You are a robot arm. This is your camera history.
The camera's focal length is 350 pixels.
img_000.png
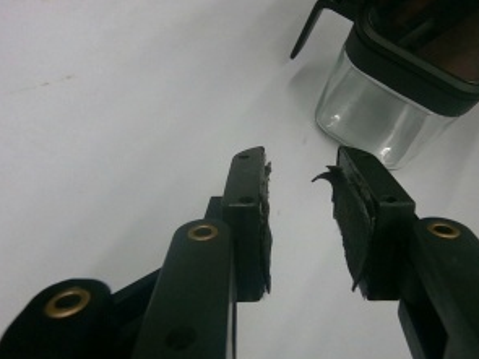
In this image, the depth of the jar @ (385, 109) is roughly 194 mm.
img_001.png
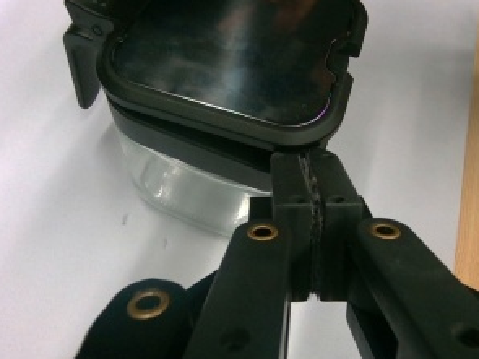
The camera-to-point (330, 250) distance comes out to 78 mm.
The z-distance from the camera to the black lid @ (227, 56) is 112 mm.
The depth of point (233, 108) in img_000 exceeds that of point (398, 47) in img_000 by 81 mm.
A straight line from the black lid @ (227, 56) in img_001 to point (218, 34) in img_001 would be 9 mm long.
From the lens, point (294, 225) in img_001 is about 77 mm away.
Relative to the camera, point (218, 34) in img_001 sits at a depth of 115 mm.
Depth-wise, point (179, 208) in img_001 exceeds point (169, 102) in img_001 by 77 mm.
